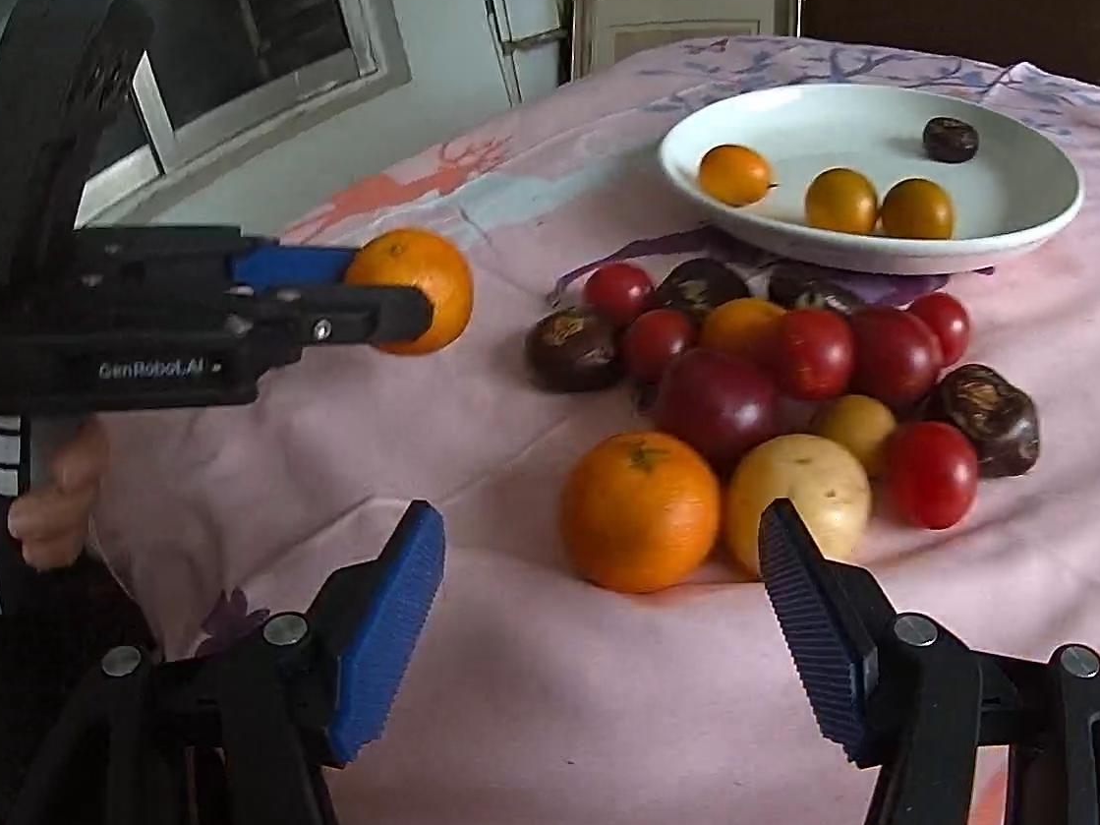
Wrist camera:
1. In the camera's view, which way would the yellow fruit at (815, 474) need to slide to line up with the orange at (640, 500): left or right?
left
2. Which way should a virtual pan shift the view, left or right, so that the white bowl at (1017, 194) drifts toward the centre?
right
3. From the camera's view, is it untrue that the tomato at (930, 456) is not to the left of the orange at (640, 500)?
no
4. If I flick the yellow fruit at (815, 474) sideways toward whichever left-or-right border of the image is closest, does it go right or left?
right
